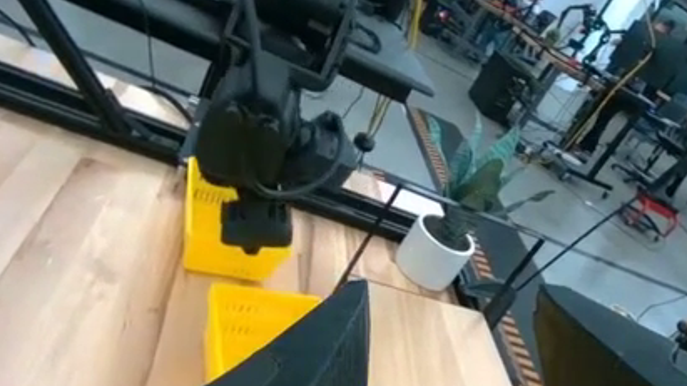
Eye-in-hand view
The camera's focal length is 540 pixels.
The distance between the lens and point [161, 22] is 1.00 meters.
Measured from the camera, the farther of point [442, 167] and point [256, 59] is point [442, 167].
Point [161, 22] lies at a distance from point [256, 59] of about 0.71 meters.
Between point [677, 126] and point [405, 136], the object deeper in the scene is point [677, 126].
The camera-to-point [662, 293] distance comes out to 3.40 meters.
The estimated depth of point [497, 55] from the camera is 4.69 meters.
